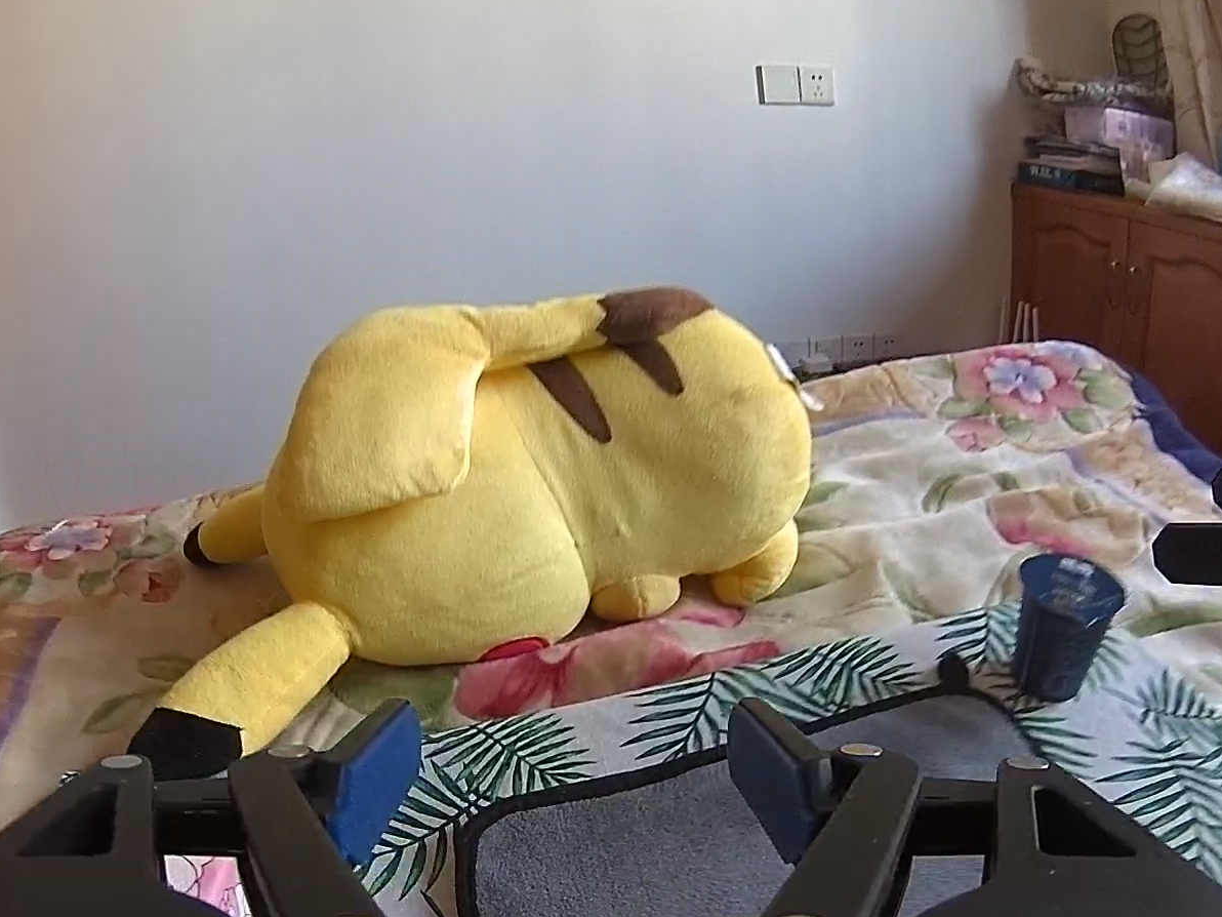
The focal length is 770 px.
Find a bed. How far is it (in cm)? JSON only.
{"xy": [1034, 494], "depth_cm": 60.7}
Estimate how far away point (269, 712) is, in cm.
40.1
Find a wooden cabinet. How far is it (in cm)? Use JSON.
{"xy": [1188, 320], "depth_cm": 104.7}
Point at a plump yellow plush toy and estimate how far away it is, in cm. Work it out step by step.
Location: (542, 494)
Edge pixels: (412, 307), (511, 653)
Size in pixels = √((511 - 412)² + (653 - 307)²) = 360 px
Real size ≈ 22.9 cm
Depth = focal length · real size / size in pixels = 770 · 22.9 / 360 = 49.0 cm
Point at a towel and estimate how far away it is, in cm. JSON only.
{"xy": [676, 838], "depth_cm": 31.9}
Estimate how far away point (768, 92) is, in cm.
129.4
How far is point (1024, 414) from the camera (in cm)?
74.1
